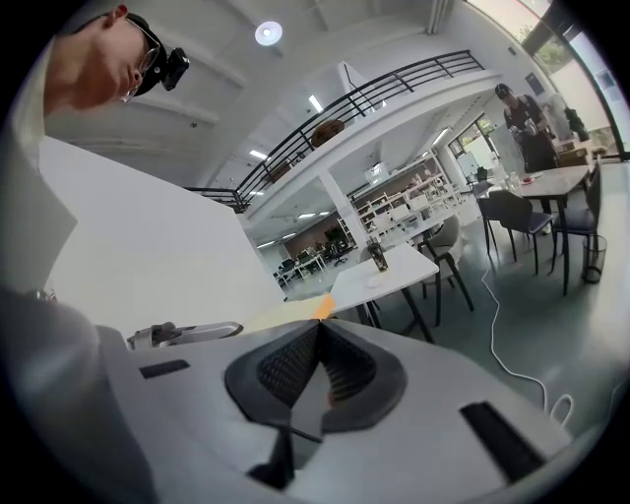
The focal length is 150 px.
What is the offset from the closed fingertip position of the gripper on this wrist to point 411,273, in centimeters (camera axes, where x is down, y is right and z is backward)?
(6.8, 50.6, -58.7)

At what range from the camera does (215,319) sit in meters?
0.980

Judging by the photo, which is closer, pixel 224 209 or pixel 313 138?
pixel 224 209

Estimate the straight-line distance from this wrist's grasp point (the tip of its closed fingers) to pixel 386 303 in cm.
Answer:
202.3

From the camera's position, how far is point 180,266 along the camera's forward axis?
36.26 inches

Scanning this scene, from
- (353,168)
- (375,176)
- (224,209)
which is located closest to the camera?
(224,209)

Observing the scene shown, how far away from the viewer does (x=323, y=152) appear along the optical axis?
8.619 feet

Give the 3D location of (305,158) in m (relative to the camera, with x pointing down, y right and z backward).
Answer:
(-1.893, -0.225, -2.788)

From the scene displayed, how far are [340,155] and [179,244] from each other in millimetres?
2938

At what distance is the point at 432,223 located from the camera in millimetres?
2475

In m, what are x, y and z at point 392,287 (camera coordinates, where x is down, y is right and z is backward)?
(0.187, 0.375, -0.675)

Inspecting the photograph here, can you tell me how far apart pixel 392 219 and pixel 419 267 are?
2.336 metres

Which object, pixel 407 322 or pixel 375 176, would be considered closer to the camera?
pixel 407 322

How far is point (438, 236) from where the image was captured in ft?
3.880

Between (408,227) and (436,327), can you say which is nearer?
(436,327)

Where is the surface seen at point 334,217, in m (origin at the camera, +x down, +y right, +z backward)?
(-1.507, 0.804, -6.616)

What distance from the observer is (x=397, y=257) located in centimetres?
101.1

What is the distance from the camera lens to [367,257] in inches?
62.82

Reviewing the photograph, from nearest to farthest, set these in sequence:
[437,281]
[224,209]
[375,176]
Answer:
[437,281] → [224,209] → [375,176]

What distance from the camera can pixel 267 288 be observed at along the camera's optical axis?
5.335 ft

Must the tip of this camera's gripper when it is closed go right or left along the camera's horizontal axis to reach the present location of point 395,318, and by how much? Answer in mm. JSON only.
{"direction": "right", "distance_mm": 849}

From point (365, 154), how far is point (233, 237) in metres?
3.544

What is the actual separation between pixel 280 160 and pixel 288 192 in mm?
1205

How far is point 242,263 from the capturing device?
1.504 m

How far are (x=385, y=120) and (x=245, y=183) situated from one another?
3.939 meters

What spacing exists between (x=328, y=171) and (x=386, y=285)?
2765 millimetres

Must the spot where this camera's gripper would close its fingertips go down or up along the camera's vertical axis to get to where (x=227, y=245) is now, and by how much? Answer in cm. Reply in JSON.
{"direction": "up", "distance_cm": 10.1}
